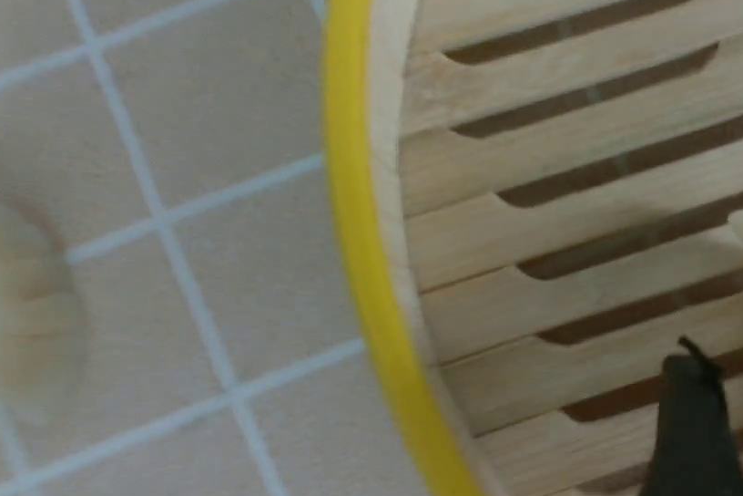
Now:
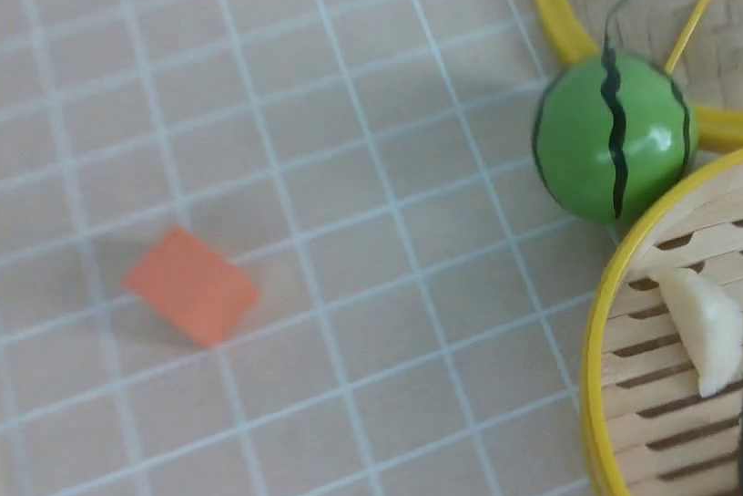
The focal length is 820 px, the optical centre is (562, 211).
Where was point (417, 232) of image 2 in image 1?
out of view
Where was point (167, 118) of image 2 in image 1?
out of view
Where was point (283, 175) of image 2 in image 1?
out of view
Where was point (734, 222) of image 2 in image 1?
out of view
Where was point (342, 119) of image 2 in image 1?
out of view
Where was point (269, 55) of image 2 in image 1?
out of view
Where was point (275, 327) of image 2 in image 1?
out of view
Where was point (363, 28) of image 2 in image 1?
out of view
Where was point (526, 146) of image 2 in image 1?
out of view
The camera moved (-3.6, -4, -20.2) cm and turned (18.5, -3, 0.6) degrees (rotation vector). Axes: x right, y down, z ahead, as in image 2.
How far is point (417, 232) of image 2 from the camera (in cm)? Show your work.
In image 1: out of view, so can't triangulate
Estimated depth ≈ 42.2 cm
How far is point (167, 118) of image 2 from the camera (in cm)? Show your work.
In image 1: out of view, so can't triangulate
Estimated depth ≈ 44.2 cm
